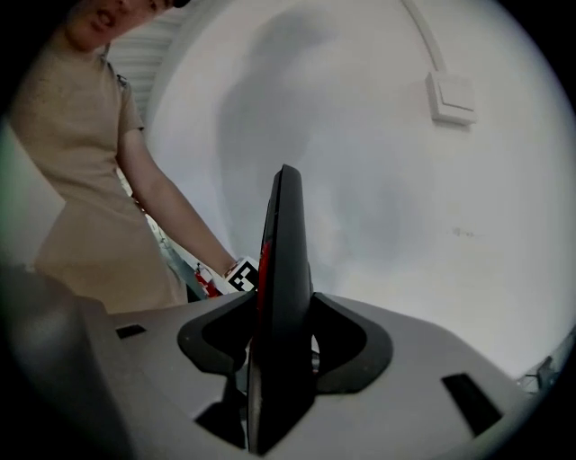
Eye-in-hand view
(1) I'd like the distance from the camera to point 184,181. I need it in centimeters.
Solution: 70.9 centimeters.
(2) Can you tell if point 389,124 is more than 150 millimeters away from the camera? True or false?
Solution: True.
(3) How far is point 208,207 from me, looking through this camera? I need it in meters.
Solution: 0.695 meters.
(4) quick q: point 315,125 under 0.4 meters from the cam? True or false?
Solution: True.
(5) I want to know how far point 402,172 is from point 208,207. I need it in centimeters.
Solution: 83.4 centimeters.
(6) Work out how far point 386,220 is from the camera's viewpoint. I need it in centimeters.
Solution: 28.1 centimeters.
